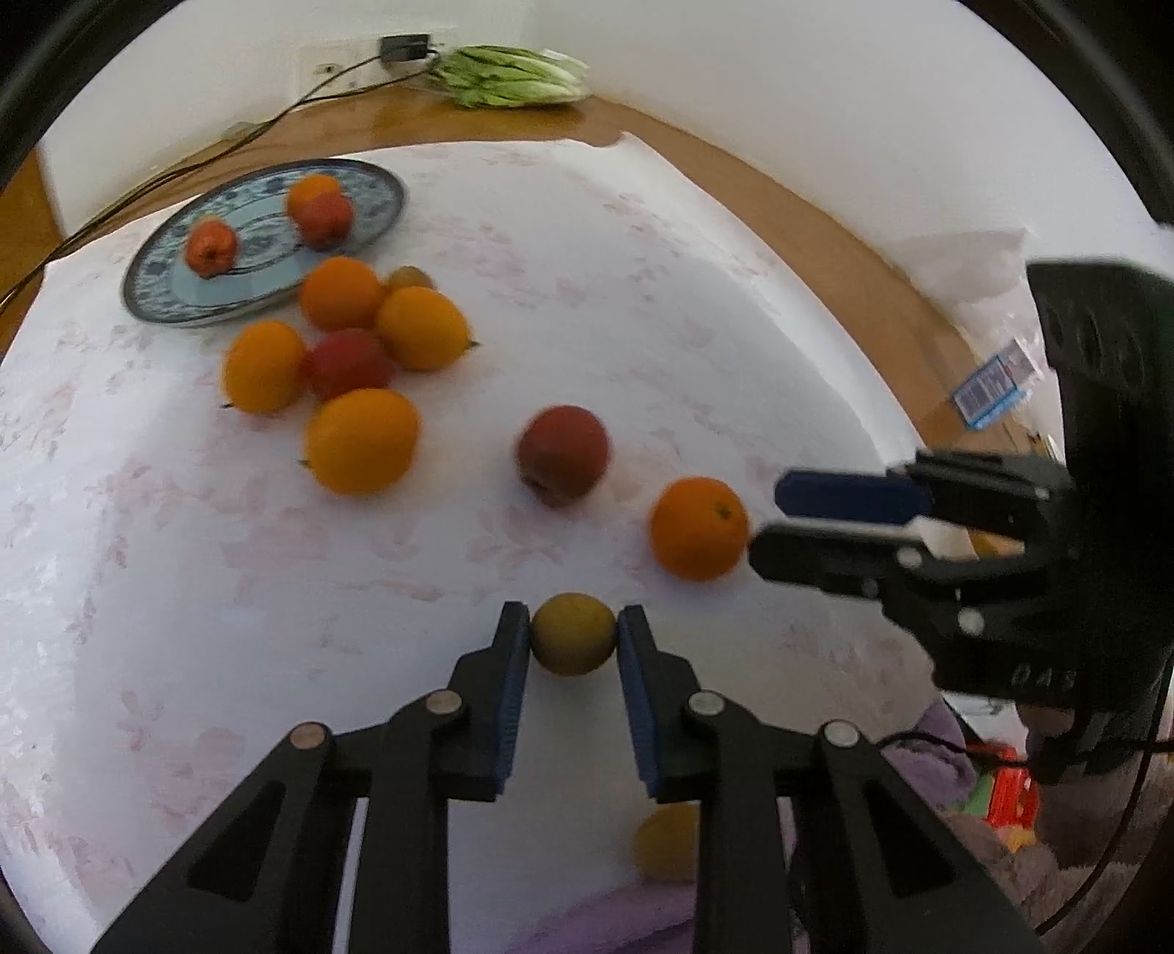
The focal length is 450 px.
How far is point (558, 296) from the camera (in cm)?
21.1
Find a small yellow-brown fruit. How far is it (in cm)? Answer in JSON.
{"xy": [573, 633], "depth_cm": 11.2}
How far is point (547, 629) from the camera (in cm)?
11.4
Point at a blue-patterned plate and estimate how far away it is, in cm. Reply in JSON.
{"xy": [382, 191], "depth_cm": 20.6}
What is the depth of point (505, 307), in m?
0.199
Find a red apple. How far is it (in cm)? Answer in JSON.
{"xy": [563, 456], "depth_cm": 13.7}
